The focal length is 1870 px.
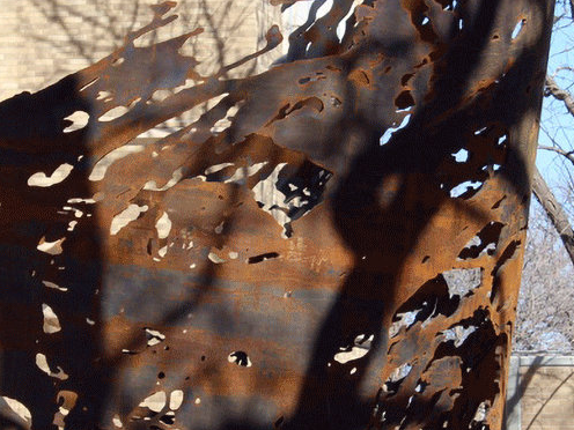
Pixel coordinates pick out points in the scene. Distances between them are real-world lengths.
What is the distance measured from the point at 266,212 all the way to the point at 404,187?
72 cm

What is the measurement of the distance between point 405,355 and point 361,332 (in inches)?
9.9

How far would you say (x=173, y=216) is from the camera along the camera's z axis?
9298 millimetres

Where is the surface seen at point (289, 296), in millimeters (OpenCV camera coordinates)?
(14, 406, 9298)

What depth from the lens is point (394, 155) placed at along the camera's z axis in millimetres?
9455

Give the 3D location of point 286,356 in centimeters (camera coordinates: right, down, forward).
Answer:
(0, 70, 923)

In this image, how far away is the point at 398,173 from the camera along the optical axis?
9.45m

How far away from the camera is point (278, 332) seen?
30.3 ft

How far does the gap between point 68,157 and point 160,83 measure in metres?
0.59

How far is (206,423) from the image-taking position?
359 inches

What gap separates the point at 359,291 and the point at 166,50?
5.07 feet

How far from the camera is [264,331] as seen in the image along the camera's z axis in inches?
364

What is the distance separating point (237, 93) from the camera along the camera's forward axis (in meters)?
9.37

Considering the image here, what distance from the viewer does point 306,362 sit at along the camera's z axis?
364 inches

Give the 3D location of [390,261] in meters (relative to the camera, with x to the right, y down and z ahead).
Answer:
(0.52, 0.24, 9.36)

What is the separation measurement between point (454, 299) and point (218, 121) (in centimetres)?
150

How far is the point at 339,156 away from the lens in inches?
371

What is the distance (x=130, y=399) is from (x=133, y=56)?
67.7 inches
